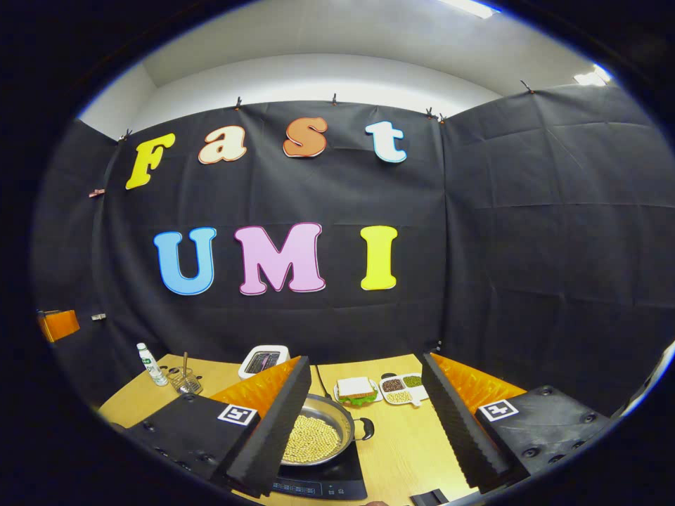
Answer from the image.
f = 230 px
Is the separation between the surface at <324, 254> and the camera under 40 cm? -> No.
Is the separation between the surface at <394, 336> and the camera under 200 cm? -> Yes.
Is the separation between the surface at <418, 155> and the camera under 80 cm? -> No.
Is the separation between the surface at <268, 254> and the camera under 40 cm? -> No.
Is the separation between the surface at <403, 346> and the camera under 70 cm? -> No.
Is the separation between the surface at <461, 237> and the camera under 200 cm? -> Yes.
